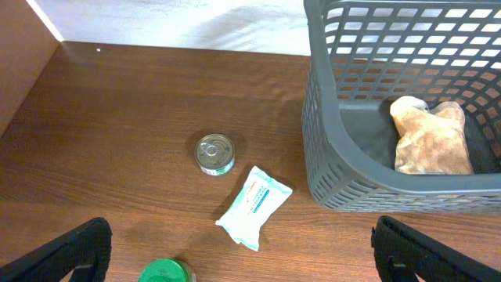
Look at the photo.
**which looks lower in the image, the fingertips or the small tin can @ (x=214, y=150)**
The fingertips are lower in the image.

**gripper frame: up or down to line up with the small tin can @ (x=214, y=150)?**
In the gripper's own frame, the vertical direction toward the small tin can @ (x=214, y=150) is down.

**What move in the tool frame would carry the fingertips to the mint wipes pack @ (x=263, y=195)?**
The gripper should go 22 millimetres right, 211 millimetres down and 291 millimetres forward.

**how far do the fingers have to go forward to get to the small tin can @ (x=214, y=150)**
Around 358 millimetres to go.

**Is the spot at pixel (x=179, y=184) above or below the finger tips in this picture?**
In the picture, the spot at pixel (x=179, y=184) is above the finger tips.

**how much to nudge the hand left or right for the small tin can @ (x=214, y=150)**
My estimate is 69 millimetres left.

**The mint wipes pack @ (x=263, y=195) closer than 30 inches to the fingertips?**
yep

